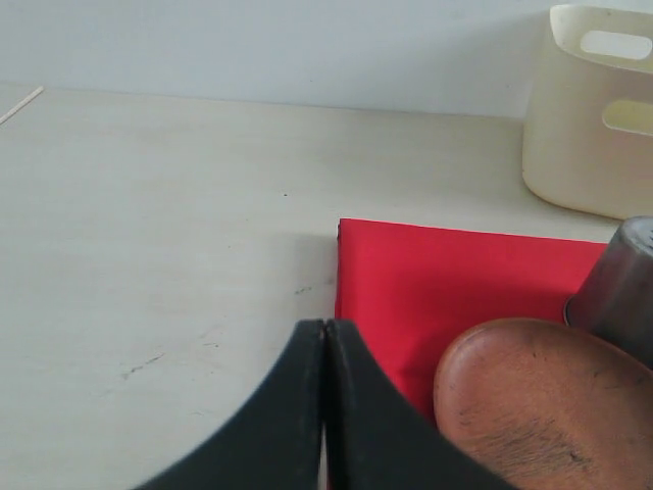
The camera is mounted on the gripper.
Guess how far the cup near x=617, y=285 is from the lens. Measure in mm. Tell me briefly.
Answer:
Measured from the camera, the cup near x=617, y=285 is 308mm away.
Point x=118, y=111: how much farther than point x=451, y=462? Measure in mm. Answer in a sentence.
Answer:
The depth of point x=118, y=111 minus the depth of point x=451, y=462 comes out to 568mm.
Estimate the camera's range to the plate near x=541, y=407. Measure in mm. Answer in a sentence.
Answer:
The plate near x=541, y=407 has a depth from the camera of 290mm.
